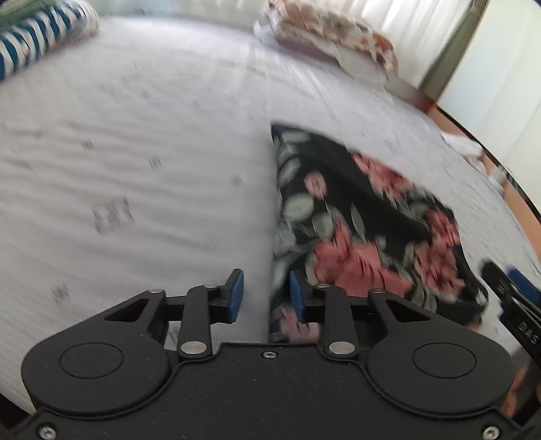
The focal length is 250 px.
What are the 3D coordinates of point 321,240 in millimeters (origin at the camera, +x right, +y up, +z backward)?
(41, -21, -199)

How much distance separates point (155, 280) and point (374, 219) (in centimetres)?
21.7

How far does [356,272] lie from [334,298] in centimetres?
11.5

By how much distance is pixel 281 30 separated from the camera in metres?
0.95

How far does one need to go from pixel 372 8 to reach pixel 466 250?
5.469 ft

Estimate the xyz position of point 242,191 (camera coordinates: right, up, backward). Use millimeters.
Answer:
(-27, 22, -247)

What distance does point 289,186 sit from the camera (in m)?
0.23

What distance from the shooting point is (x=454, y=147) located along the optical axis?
1034 mm

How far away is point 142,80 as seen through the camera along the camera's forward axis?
357mm

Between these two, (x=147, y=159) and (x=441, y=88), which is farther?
(x=441, y=88)

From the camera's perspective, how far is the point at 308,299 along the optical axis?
0.321ft

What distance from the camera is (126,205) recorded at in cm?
18.8

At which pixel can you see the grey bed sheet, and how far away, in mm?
(135,152), 234 mm

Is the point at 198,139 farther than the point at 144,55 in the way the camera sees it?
No

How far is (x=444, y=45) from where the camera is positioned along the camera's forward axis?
49.61 inches

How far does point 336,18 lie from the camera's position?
91.4 cm

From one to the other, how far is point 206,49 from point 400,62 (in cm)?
151.6

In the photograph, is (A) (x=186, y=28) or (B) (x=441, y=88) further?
(B) (x=441, y=88)
